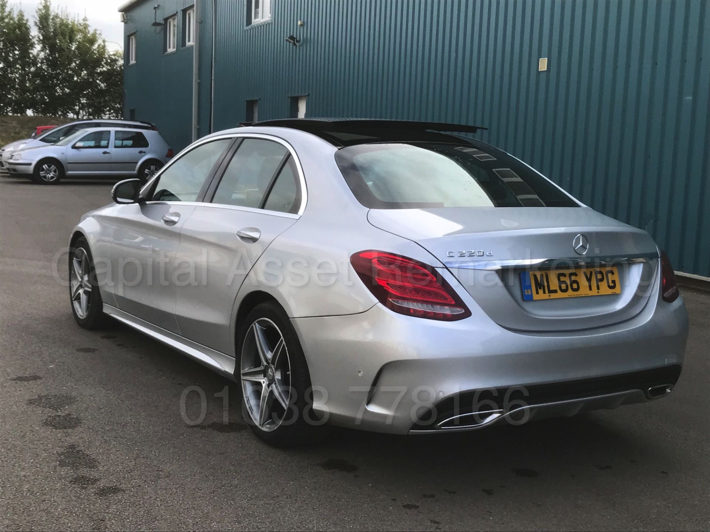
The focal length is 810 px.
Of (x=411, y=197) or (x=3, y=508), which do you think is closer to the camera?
(x=3, y=508)

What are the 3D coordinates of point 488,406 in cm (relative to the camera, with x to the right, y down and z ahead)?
(51, 54, 311)

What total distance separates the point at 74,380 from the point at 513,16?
836 centimetres

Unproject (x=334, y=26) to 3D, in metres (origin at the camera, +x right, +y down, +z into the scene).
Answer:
(-0.42, -4.78, 16.20)

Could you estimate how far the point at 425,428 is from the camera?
313cm

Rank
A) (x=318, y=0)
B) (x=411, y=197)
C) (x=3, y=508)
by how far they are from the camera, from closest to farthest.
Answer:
1. (x=3, y=508)
2. (x=411, y=197)
3. (x=318, y=0)

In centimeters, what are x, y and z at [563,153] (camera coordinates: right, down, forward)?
(264, -143, 1034)

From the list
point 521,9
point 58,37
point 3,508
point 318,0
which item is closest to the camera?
point 3,508

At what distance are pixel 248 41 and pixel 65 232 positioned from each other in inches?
400

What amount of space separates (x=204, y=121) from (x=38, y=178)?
16.5 feet

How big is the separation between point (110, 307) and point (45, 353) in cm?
52

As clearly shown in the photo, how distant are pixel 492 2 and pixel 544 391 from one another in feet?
30.6

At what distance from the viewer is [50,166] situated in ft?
69.6

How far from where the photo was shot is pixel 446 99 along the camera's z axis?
1271cm

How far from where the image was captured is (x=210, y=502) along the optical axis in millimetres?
3158

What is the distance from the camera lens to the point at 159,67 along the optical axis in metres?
29.0

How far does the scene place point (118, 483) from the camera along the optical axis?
10.8ft

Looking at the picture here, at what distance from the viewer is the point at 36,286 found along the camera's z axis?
767 centimetres

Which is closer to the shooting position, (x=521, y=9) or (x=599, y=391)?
(x=599, y=391)

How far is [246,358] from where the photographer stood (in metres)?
3.93

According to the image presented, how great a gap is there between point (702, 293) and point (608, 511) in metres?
5.83

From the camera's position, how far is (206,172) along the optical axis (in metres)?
4.71

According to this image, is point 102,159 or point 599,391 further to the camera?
point 102,159
